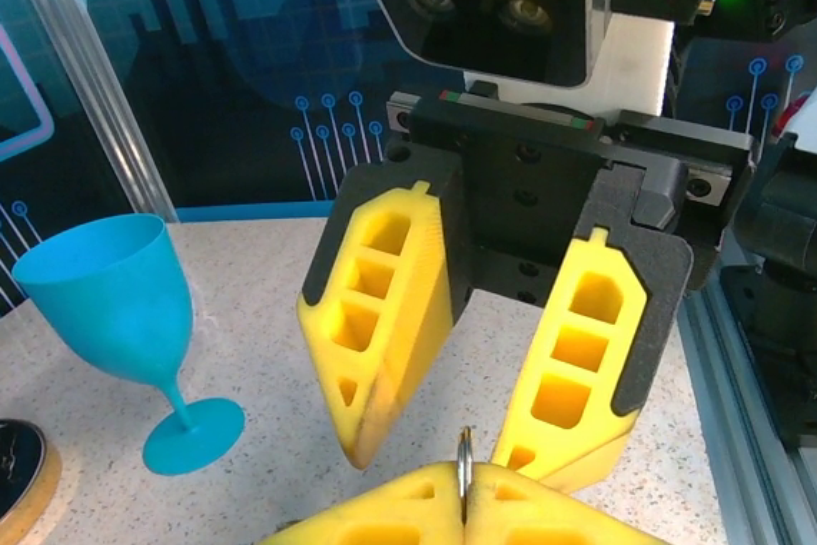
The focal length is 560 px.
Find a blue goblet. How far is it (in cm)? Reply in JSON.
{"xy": [106, 282], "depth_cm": 30.2}
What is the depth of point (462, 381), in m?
0.43
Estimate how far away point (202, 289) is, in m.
0.60
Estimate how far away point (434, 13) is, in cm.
10.2
